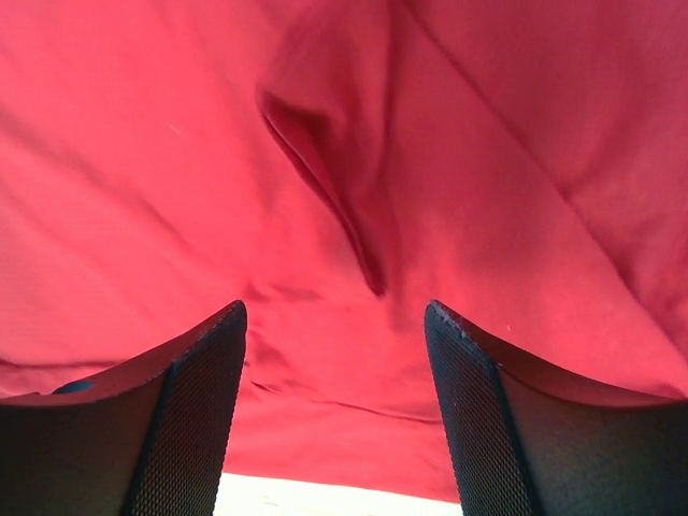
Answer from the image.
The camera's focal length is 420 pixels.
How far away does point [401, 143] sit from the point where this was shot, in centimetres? about 15.6 cm
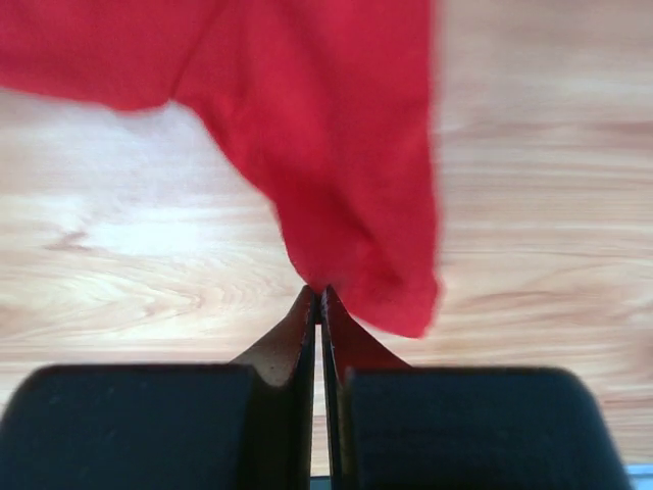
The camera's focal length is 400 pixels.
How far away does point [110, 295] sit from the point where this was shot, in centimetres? about 20.7 cm
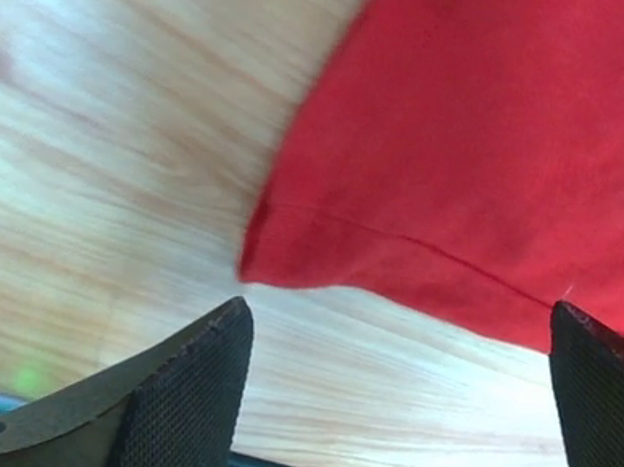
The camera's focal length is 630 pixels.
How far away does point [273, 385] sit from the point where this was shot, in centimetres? about 18.1 cm
